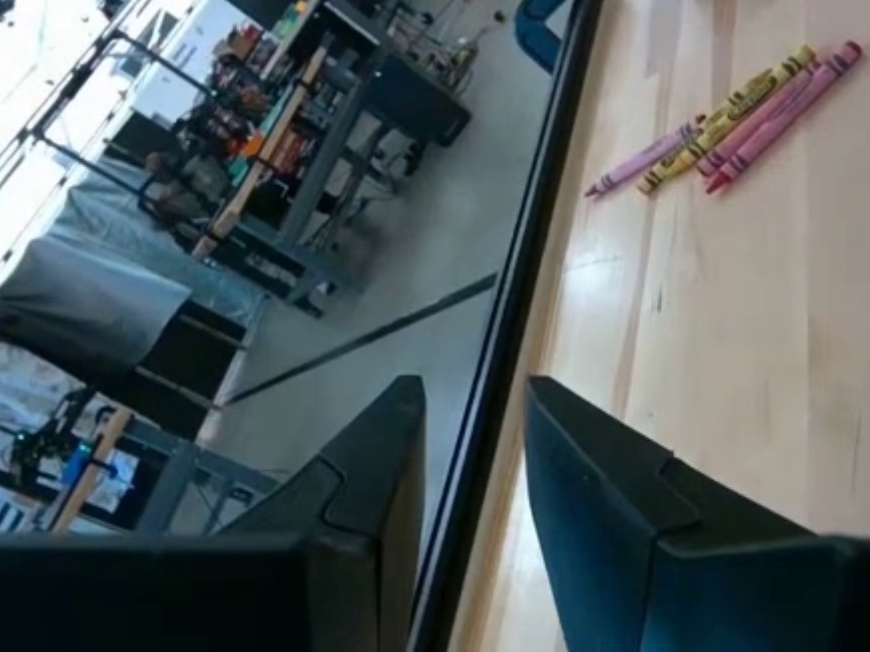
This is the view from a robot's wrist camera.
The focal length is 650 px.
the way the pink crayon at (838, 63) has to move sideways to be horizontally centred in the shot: left.
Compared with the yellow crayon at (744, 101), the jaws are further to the left in the image.
